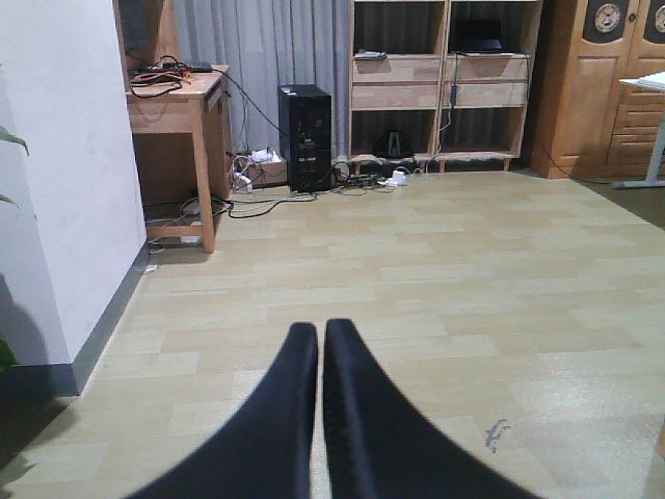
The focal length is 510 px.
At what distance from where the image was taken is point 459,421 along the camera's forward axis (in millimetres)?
1359

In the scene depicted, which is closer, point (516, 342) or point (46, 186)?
point (46, 186)

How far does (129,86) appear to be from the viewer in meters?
2.073

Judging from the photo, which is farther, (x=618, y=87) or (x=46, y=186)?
(x=618, y=87)

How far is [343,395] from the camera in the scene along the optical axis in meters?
0.084

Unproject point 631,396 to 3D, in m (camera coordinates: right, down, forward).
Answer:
(0.864, 0.473, 1.444)

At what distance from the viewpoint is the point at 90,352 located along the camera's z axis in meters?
1.538

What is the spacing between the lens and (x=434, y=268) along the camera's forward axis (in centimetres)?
219.6

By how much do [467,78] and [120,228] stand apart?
2369 millimetres

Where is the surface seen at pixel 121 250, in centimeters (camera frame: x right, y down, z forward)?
(-73.0, 8.4, 188.5)

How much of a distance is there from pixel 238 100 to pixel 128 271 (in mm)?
1988

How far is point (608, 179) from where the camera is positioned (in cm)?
339.9

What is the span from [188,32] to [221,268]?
78.91 inches

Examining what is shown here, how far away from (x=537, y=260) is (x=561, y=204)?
2.783ft

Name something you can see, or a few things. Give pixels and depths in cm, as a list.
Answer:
- black computer tower [304, 136]: 303.8 cm
- brown wooden cabinet [591, 83]: 318.7 cm
- wooden desk [176, 114]: 212.2 cm

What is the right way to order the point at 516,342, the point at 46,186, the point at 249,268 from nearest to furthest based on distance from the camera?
1. the point at 46,186
2. the point at 516,342
3. the point at 249,268

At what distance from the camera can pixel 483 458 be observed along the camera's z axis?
124.1 cm

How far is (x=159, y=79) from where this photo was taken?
2272mm
